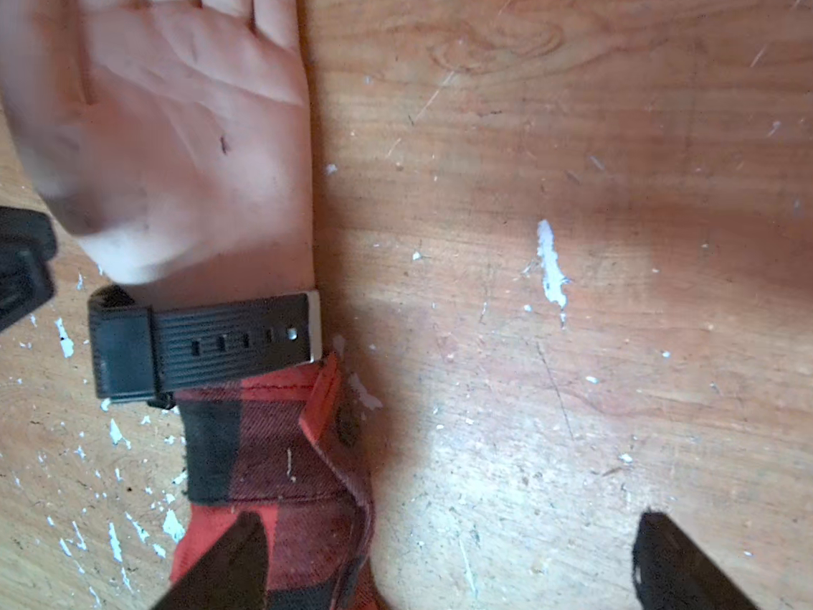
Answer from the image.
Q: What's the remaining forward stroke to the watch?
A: About 68 mm
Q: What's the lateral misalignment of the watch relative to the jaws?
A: 82 mm to the left
